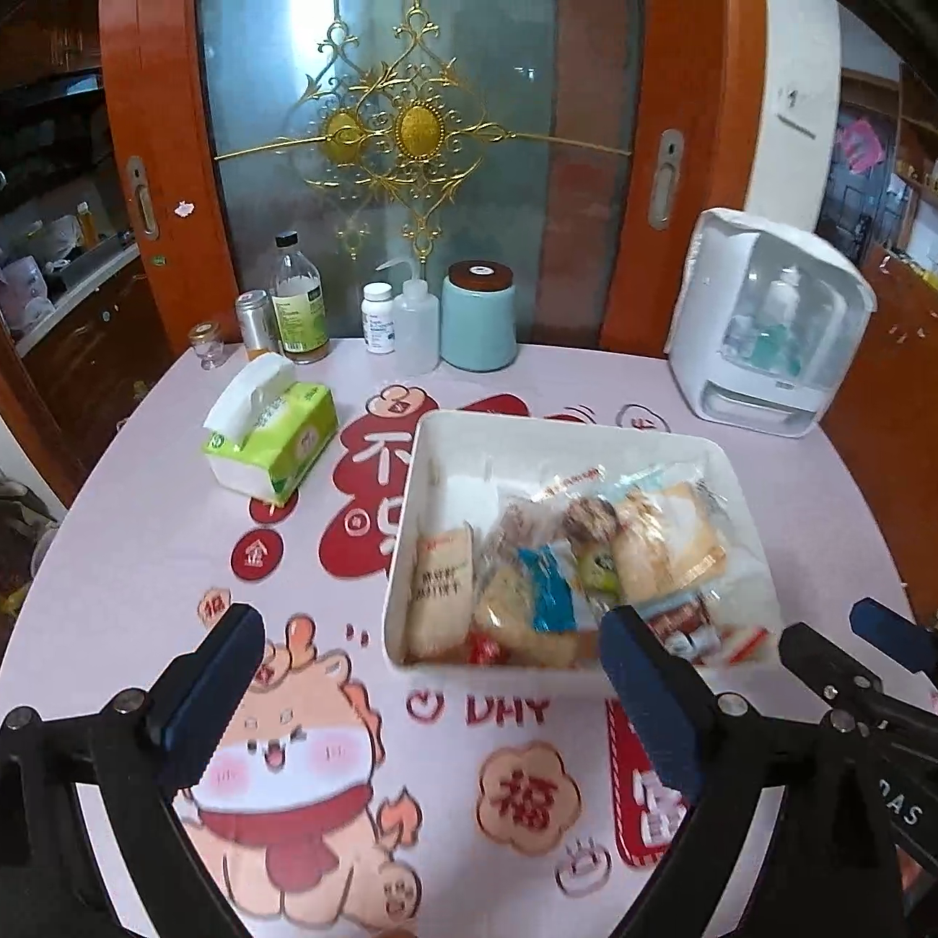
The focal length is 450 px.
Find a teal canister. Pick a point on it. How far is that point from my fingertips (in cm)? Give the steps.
Where the fingertips would meet: at (425, 604), depth ≈ 13.1 cm
Teal canister: at (479, 337), depth ≈ 56.5 cm
Ahead = object depth - fingertip depth = 56.5 - 13.1 = 43.4 cm
Right of the fingertips ≈ 7.1 cm
Down from the fingertips ≈ -23.7 cm
Straight-line distance = sqrt(ahead^2 + right^2 + down^2) = sqrt(43.4^2 + 7.1^2 + (-23.7)^2) = 50.0 cm
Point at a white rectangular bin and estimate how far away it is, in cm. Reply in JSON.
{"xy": [467, 457], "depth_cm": 45.2}
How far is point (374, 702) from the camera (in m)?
0.323
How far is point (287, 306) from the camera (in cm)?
55.1
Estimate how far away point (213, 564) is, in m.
0.407
